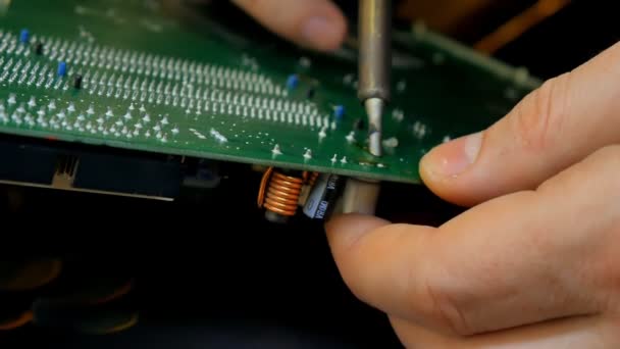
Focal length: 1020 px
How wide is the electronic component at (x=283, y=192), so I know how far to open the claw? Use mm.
I'd say 12 millimetres.
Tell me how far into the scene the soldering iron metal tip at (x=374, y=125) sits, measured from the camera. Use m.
The camera is 0.265 metres from the soldering iron metal tip at (x=374, y=125).
